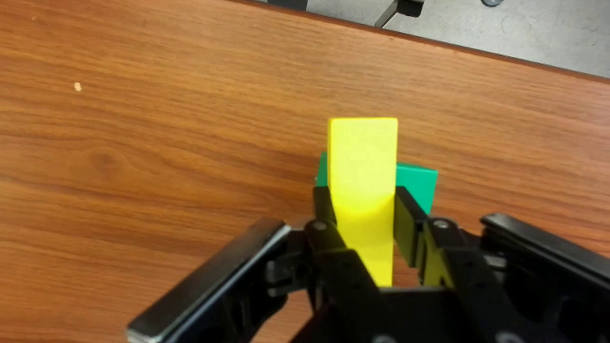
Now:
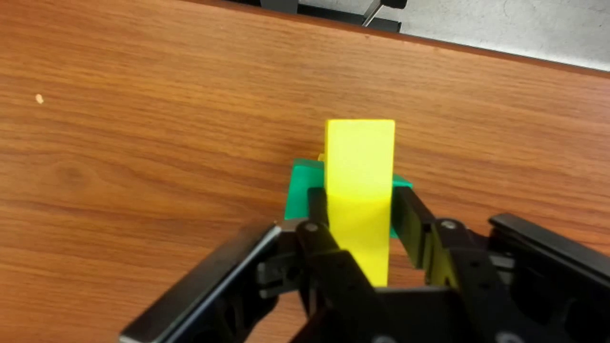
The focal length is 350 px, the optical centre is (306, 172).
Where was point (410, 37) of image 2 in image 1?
[431, 41]
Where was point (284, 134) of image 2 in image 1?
[310, 127]
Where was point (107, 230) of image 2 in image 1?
[136, 215]
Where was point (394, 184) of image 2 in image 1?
moved
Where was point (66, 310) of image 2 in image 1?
[90, 294]
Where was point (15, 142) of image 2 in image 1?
[51, 128]
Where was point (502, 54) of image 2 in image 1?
[515, 59]
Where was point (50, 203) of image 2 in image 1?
[81, 187]
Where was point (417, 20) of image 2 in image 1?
[418, 34]
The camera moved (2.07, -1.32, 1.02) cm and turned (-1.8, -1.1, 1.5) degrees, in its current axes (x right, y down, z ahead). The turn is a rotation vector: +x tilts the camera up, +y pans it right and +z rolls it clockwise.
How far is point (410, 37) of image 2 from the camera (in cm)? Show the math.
In image 1: (431, 41)
Lens distortion: small
Without the rotation = (431, 41) rotated by (1.8, 1.1, -1.5) degrees = (437, 24)
Parallax in x = 437 - 410 = 27 px
Pixels from centre = 437 - 306 = 131 px
Depth = (focal length × move right - pixels from centre × move ahead) / parallax = (350 × 2.07 - 131 × 1.02) / 27 = (724.5 - 133.62) / 27 = 590.88 / 27 = 21.9 cm
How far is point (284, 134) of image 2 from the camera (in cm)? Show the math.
In image 1: (310, 127)
Lens distortion: small
Without the rotation = (310, 127) rotated by (1.8, 1.1, -1.5) degrees = (315, 116)
Parallax in x = 315 - 284 = 31 px
Pixels from centre = 315 - 306 = 9 px
Depth = (focal length × move right - pixels from centre × move ahead) / parallax = (350 × 2.07 - 9 × 1.02) / 31 = (724.5 - 9.18) / 31 = 715.32 / 31 = 23.1 cm
